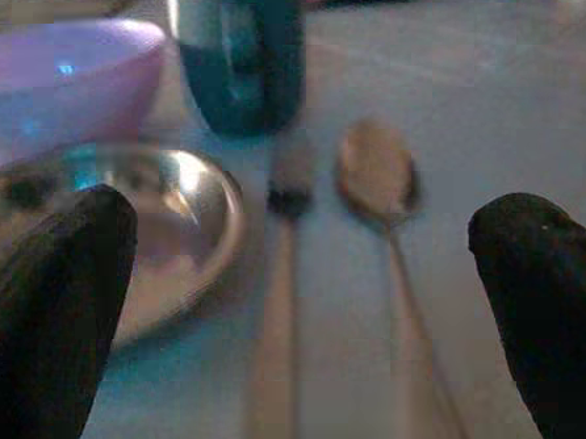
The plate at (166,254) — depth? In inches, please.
8.8 inches
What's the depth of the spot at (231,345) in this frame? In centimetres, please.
18.9 centimetres
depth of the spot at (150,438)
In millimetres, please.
161 millimetres
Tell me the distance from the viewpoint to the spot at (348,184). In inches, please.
10.1 inches
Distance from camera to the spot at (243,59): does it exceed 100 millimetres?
yep
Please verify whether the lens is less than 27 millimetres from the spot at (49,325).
nope
